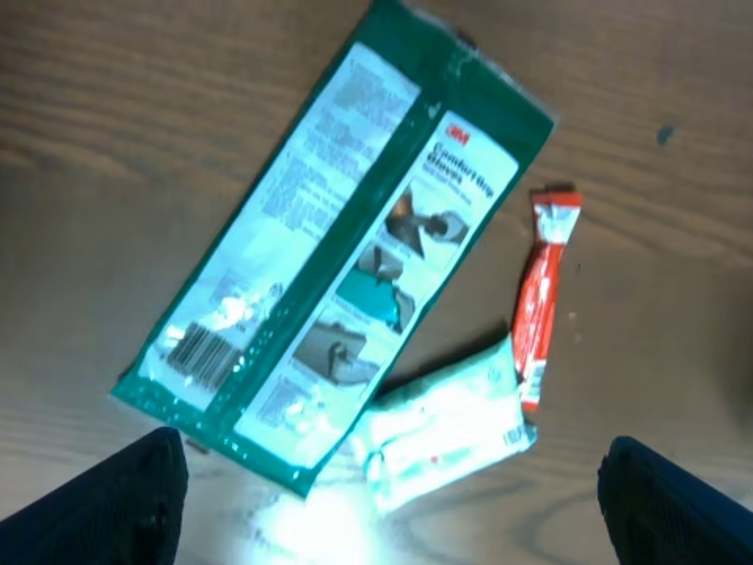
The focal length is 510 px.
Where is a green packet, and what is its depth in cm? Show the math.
Location: (419, 132)
Edge pixels: (206, 444), (473, 49)
Span in the image = √((473 − 206)² + (444 − 49)²) = 477 px
Real span ≈ 29.9 cm
Depth = focal length × real span / span in the image = 510 × 29.9 / 477 = 32.0 cm
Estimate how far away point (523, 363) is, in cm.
35.2
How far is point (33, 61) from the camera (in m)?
0.285
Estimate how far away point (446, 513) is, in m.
0.368
